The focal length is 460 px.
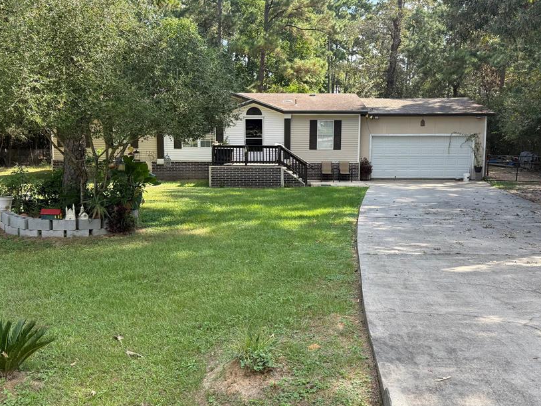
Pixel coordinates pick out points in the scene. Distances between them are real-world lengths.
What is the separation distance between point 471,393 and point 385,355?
628 millimetres

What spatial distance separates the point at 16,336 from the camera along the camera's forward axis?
10.2 feet

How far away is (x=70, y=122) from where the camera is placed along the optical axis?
6522 mm

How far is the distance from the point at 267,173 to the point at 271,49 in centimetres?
1371

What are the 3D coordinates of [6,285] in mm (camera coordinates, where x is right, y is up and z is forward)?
(-2848, -888, 5020)

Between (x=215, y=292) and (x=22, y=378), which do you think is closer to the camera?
(x=22, y=378)

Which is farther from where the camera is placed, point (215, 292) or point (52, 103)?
point (52, 103)

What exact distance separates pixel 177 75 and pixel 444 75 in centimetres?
2435

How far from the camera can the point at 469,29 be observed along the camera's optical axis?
10.6 meters

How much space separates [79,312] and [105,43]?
430 centimetres

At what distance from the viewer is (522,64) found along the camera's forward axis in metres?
23.3

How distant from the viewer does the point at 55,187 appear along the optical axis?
8.61 m

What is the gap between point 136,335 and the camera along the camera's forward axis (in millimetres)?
3658

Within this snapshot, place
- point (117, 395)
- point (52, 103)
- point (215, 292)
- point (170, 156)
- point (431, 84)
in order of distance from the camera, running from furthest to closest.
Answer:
point (431, 84)
point (170, 156)
point (52, 103)
point (215, 292)
point (117, 395)

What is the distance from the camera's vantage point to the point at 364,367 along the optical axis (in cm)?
307

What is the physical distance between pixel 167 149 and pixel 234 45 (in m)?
11.5

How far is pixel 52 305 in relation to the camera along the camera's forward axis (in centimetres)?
438

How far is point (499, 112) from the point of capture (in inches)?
865

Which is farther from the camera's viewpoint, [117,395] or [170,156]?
[170,156]

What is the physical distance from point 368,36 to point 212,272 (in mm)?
24817

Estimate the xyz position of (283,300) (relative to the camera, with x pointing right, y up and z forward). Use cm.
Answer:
(12, -92, 433)

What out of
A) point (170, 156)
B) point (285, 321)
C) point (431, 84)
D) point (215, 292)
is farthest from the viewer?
point (431, 84)

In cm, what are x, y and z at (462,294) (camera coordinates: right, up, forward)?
(190, -90, 446)
